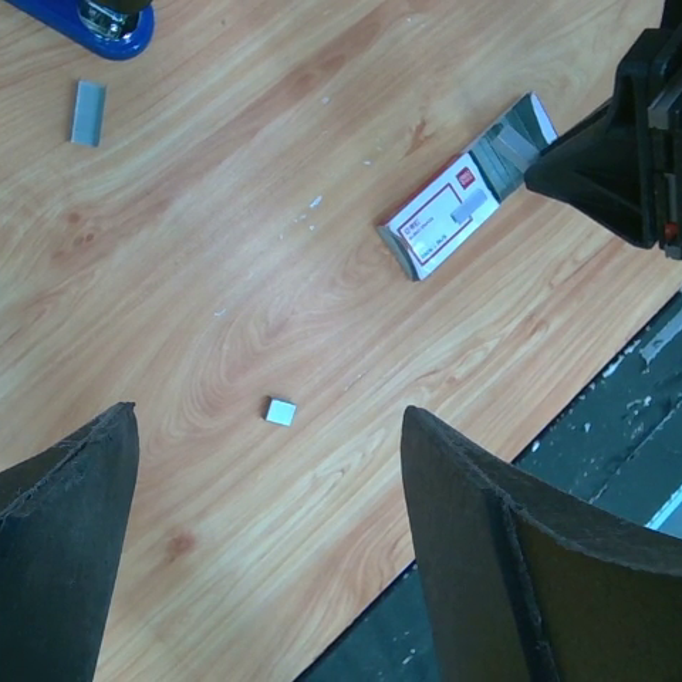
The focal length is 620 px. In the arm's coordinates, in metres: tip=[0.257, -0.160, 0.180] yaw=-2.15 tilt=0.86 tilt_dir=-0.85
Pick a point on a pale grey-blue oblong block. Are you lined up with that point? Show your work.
Pale grey-blue oblong block: pixel (88, 114)
Going straight down, the gripper lands at: (167, 354)
Gap right in the picture ~ -0.039 m
Gap up in the picture ~ 0.114 m
Picture right, in the arm's axes = (cos(yaw), sin(yaw)) = (cos(-2.15), sin(-2.15)) = (-0.547, -0.837)
Picture up, in the arm's axes = (-sin(yaw), cos(yaw)) = (0.837, -0.547)
Move = gap right * picture right + gap up * picture up = -0.039 * (-0.547, -0.837) + 0.114 * (0.837, -0.547) = (0.117, -0.030) m
Goal = tip + move = (0.257, -0.160) + (0.117, -0.030) = (0.374, -0.190) m
Length of the move = sqrt(0.117**2 + (-0.030)**2) = 0.121 m
Lined up (within 0.02 m)? 0.121 >= 0.02, so no
